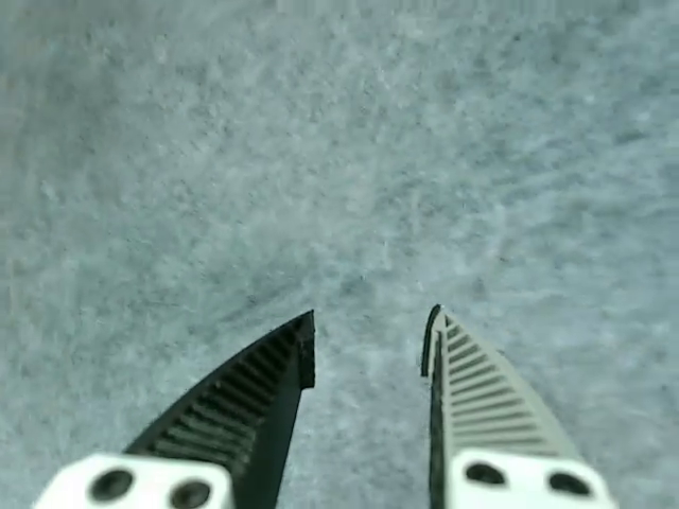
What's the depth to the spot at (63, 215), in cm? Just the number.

18

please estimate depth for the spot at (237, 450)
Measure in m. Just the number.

0.08

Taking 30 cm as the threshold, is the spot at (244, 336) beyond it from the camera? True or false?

false

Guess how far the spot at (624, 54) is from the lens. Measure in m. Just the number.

0.13

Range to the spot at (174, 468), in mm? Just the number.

74

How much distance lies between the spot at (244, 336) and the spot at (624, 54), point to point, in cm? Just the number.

14

